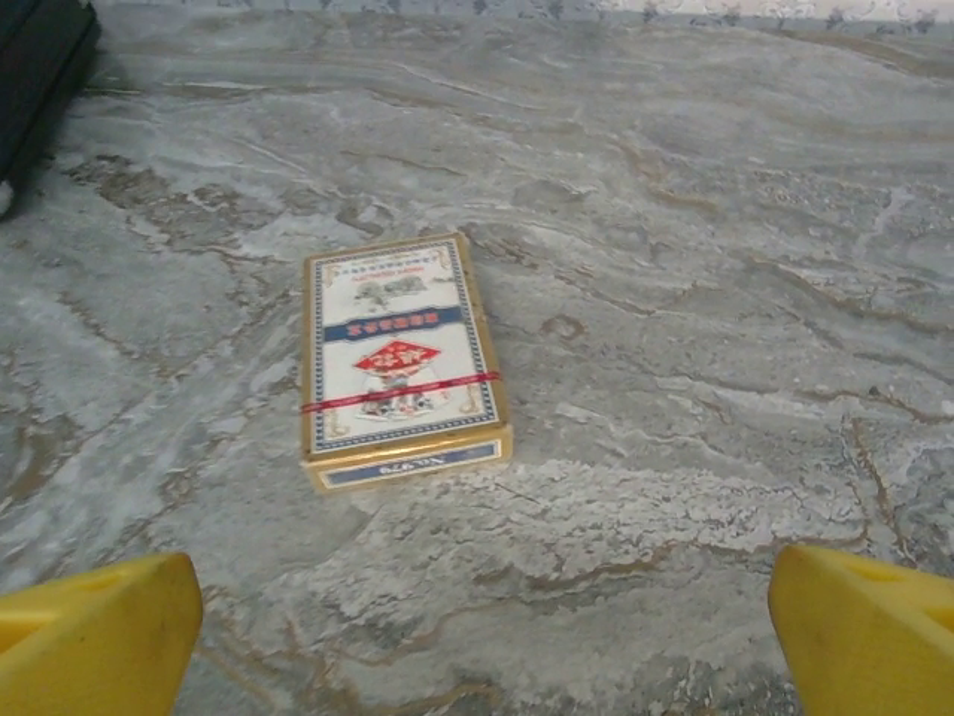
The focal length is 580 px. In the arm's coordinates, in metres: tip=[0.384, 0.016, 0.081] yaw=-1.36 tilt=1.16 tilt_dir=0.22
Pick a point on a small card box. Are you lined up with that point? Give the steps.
Small card box: at (400, 360)
Spot straight below the gripper: (493, 674)
Gap right in the picture ≈ -0.025 m
Gap up in the picture ≈ 0.083 m
Picture right, in the arm's axes = (cos(yaw), sin(yaw)) = (cos(-1.36), sin(-1.36)) = (0.209, -0.978)
Picture up, in the arm's axes = (-sin(yaw), cos(yaw)) = (0.978, 0.209)
Move = gap right × picture right + gap up × picture up = -0.025 × (0.209, -0.978) + 0.083 × (0.978, 0.209) = (0.076, 0.042) m
Goal = tip + move = (0.384, 0.016) + (0.076, 0.042) = (0.460, 0.058) m
Length of the move = √(0.076² + 0.042²) = 0.087 m
Lined up (within 0.02 m)? 0.087 ≥ 0.02, so no
